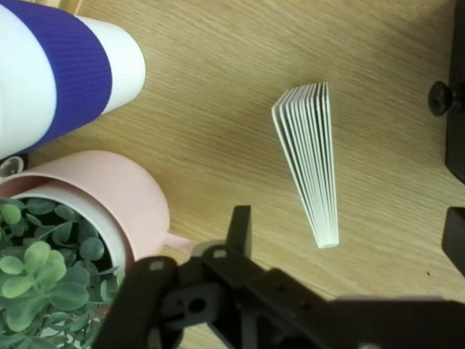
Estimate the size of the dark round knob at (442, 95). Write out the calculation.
Physical size ~ 2.1 cm
Endpoints: (437, 82), (448, 110)
Size in pixels = sqrt((448 - 437)**2 + (110 - 82)**2) = 30 px
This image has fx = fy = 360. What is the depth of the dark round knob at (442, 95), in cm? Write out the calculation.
Distance = focal length * physical size / size in pixels = 360 * 2.1 / 30 = 25.2 cm
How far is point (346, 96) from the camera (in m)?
0.286
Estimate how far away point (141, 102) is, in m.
0.307
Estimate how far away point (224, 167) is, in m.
0.320
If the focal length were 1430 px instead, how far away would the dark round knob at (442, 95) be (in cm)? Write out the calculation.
Distance = focal length * physical size / size in pixels = 1430 * 2.1 / 30 = 100.1 cm
